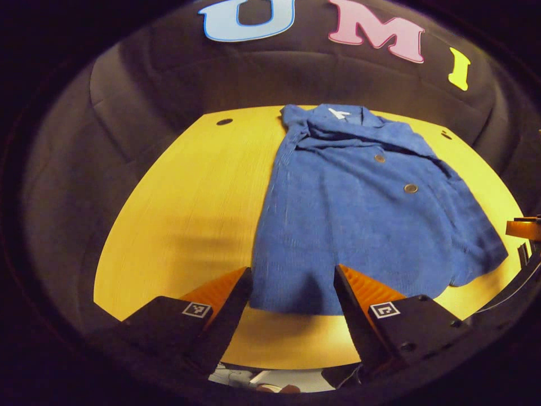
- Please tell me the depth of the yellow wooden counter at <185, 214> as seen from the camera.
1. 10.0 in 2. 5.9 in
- 1
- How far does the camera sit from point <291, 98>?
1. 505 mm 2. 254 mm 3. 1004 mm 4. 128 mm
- 1
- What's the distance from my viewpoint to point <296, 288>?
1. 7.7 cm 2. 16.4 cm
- 2
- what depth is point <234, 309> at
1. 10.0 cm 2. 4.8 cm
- 1
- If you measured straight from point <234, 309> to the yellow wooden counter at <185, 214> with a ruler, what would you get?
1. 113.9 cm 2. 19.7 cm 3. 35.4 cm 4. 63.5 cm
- 2
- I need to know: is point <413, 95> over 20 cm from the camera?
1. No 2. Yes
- 2
